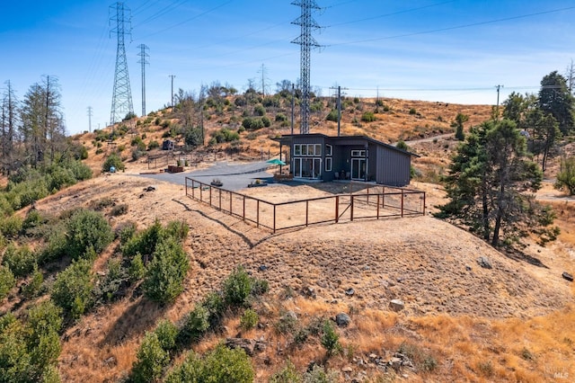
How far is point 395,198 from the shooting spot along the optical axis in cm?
2875

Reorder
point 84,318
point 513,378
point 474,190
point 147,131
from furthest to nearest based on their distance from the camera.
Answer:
point 147,131, point 474,190, point 84,318, point 513,378

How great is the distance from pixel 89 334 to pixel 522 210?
2075 centimetres

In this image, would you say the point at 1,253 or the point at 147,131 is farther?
the point at 147,131

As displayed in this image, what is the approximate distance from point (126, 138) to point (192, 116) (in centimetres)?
1280

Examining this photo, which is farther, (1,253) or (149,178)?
(149,178)

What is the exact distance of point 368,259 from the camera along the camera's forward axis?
14312 millimetres

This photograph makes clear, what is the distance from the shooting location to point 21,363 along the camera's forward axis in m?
11.3

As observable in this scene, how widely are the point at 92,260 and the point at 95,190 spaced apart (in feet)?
50.5

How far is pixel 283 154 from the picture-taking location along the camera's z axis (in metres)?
50.2

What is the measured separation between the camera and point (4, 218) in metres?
27.6

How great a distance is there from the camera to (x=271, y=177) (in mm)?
36469

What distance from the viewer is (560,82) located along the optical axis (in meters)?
73.4

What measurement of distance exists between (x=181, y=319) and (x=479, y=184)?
1678cm

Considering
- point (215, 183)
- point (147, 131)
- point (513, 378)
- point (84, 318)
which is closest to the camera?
point (513, 378)

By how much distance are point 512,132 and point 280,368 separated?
17430mm

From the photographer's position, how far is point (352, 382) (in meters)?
9.84

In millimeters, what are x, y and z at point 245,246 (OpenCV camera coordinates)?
(-1721, 2276, 16062)

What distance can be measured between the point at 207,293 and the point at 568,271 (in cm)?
1704

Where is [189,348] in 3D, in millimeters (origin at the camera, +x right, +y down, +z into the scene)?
(-3054, 4866, 12102)

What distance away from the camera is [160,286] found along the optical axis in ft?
46.3

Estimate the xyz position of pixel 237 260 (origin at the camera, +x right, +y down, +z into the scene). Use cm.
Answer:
(-198, 273, 1547)

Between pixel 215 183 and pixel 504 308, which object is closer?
pixel 504 308
